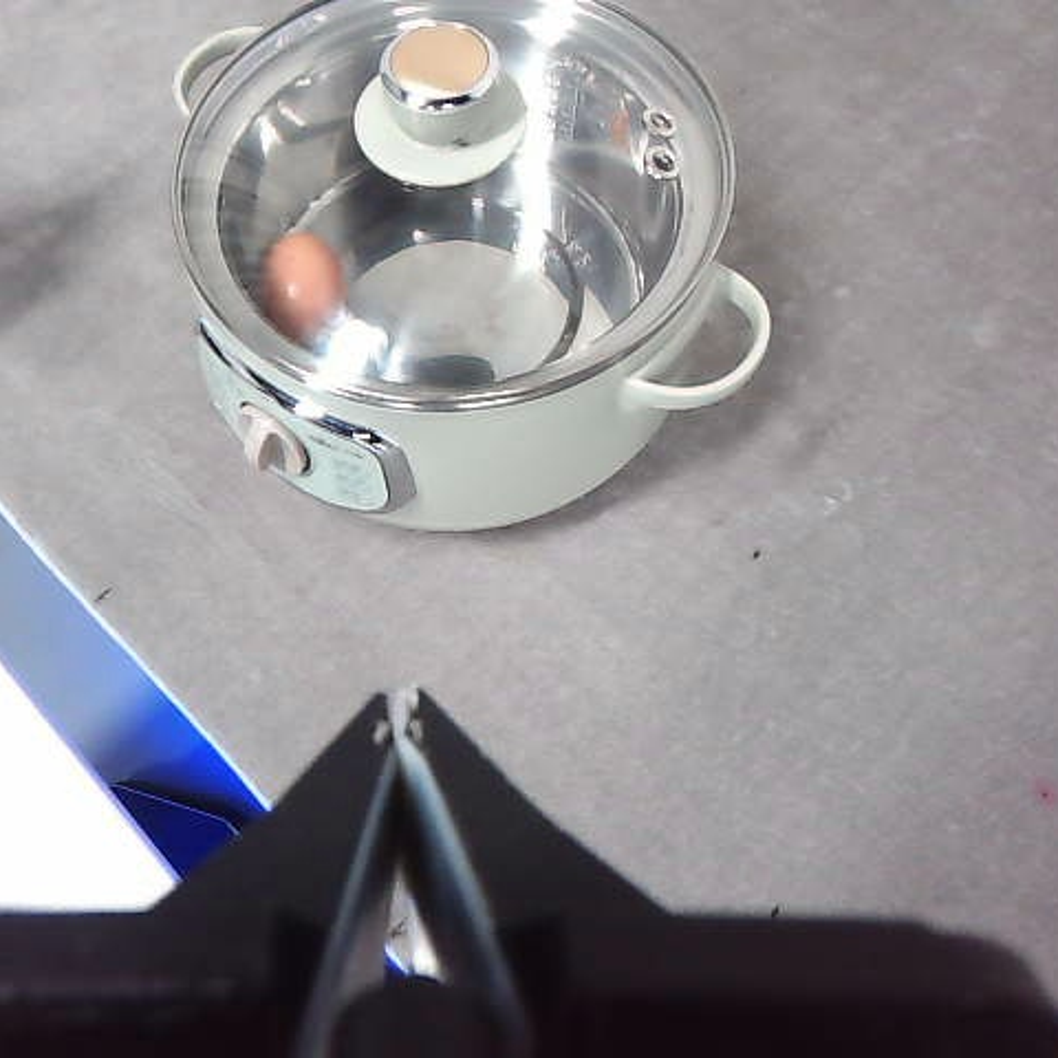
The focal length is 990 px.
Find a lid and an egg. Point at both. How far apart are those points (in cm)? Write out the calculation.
Lid: pixel (351, 241), depth ≈ 52.3 cm
Egg: pixel (303, 270), depth ≈ 48.3 cm
Gap across the image ≈ 3.3 cm
Depth gap = 52.3 - 48.3 = 4.0 cm
Straight-line distance = √(gap across the image² + depth gap²) = √(3.3² + 4.0²) = 5.2 cm
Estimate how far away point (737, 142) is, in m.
0.600
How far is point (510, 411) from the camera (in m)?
0.389
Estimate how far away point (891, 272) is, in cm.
55.5
